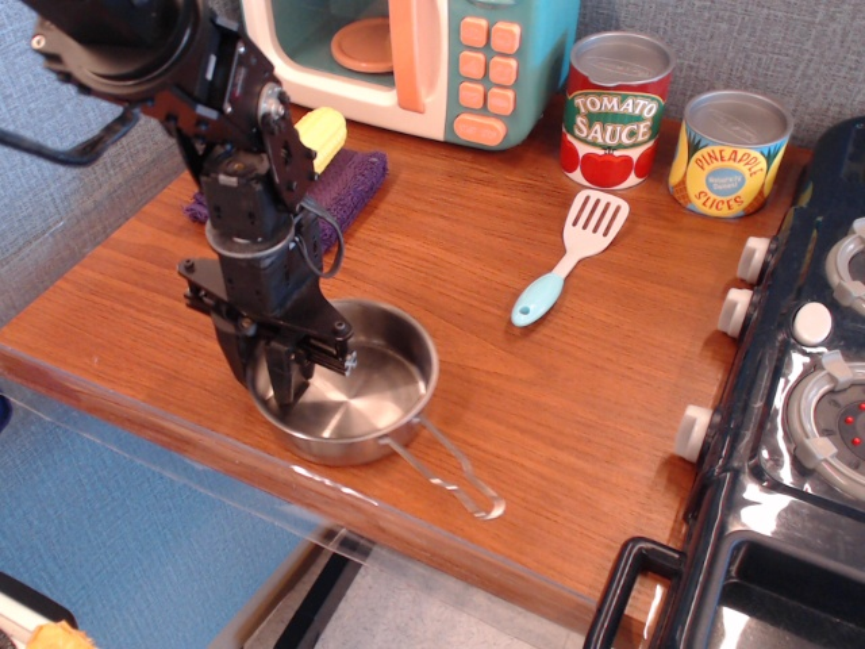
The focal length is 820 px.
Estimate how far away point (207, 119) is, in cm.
28.9
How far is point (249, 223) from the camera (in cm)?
36.2
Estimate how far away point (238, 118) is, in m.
0.297
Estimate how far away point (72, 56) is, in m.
0.253
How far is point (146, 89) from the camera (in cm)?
25.2
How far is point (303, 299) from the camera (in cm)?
40.6
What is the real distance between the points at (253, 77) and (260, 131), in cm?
2.2
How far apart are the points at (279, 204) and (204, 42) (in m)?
0.119
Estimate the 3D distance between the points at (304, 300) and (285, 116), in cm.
10.8
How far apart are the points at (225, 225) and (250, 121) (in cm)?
7.2
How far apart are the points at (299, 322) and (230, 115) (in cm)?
12.6
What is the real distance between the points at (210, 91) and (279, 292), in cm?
12.6
